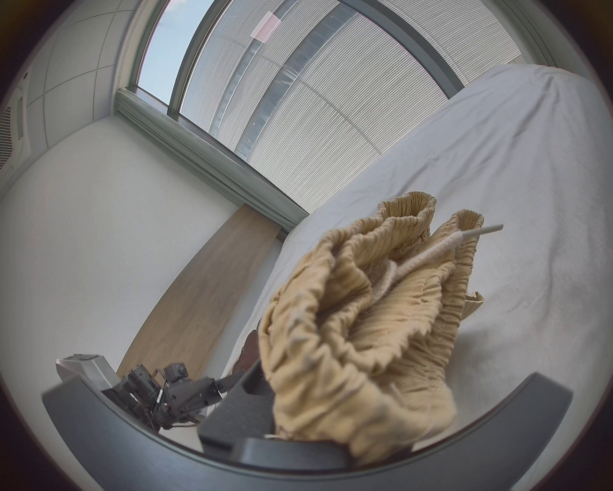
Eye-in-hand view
At what distance from the camera does the spot at 299,151 appear?
=> 110.2 cm
Q: distance between the spot at 267,245 and the spot at 299,151?
=> 74.4 cm
which one is more distant the spot at 267,245 or the spot at 291,128
=> The spot at 267,245
What's the camera depth reading for the spot at 201,348?
=> 70.2 cm
i need the depth for the spot at 428,133
=> 51.6 cm
Camera distance of the spot at 156,284?
=> 75.1 cm
